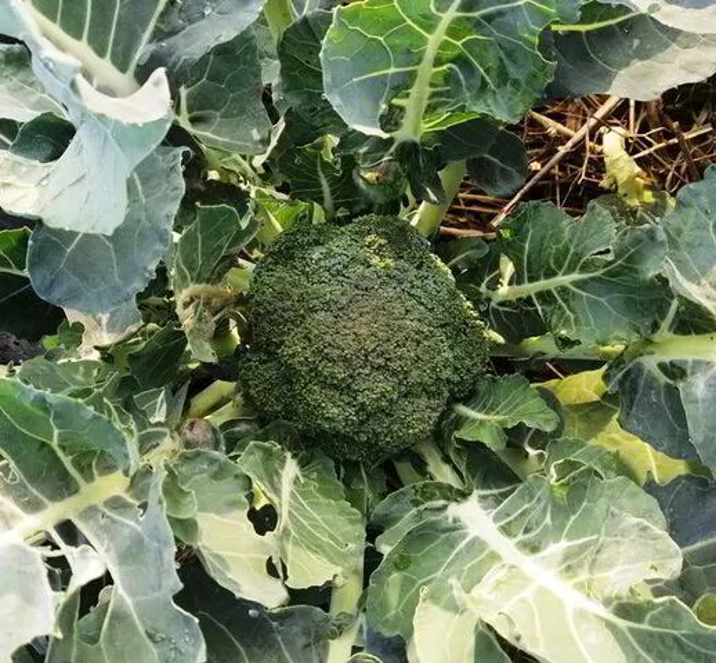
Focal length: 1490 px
the broccoli plant leaf @ (581, 272) span across	8cm
the thick plant stalk @ (440, 209) aperture needed	2cm
breadth of the green broccoli floret	15cm
